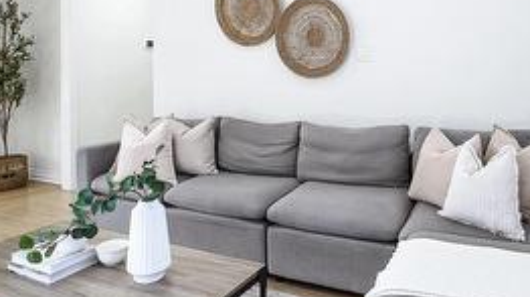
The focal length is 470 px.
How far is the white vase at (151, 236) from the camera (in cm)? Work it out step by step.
Opposite edges: (148, 201), (148, 283)
Real size ≈ 29.6 cm
Apparent size = 283 - 201 = 82 px
Depth = focal length · real size / apparent size = 470 · 29.6 / 82 = 169.7 cm
